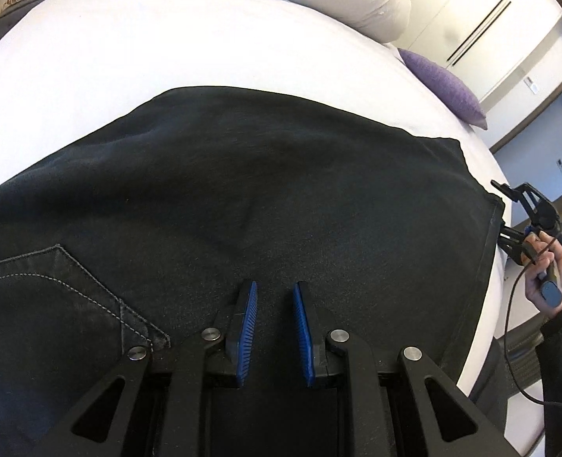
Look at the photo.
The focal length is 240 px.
Input: Locate the black denim pants and estimate the distance from the camera (inches).
Output: (x=265, y=194), 5.4 inches
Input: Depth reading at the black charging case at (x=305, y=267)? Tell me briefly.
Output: I can't spot any black charging case.
Input: Which is at less depth: the white-sheeted bed at (x=132, y=53) or pixel (x=241, y=299)? Answer in a sentence.
Output: Depth-wise, of the white-sheeted bed at (x=132, y=53) and pixel (x=241, y=299), the nearer is pixel (x=241, y=299).
Input: Find the distance between pixel (x=189, y=58) and the camera. Tell me briefly.
Output: The camera sees pixel (x=189, y=58) at a depth of 6.7 inches.
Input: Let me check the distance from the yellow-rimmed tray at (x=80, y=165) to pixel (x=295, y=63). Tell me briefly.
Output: I don't see a yellow-rimmed tray.
